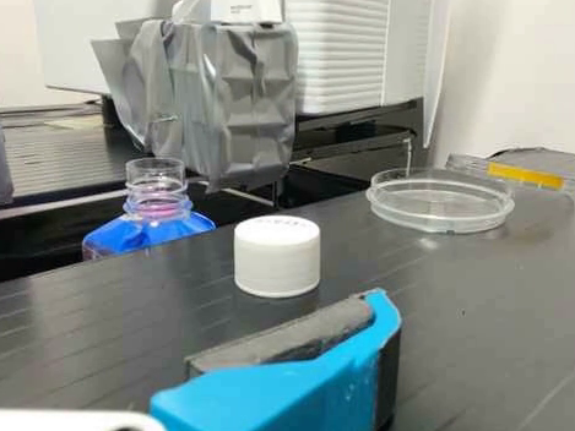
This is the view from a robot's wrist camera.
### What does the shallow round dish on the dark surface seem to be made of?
It seems to be made of clear plastic or glass.

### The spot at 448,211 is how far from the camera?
Roughly 35.4 centimetres from the viewpoint.

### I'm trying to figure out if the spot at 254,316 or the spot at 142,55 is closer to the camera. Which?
Going with the spot at 254,316.

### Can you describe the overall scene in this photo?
A dark work surface holds a white screw cap, a clear bottle with a blue label and a shallow transparent round dish. Behind them are a crinkled grey bag and some pale, boxy objects against a light wall. A bright blue and black part, probably the gripper, reaches in from the bottom edge.

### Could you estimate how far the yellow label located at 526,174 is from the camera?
Close to 40.7 centimetres.

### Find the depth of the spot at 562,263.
I'd estimate 27.1 centimetres.

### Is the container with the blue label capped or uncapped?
It is uncapped, with nothing covering its neck.

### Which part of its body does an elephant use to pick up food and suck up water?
An elephant uses its trunk.

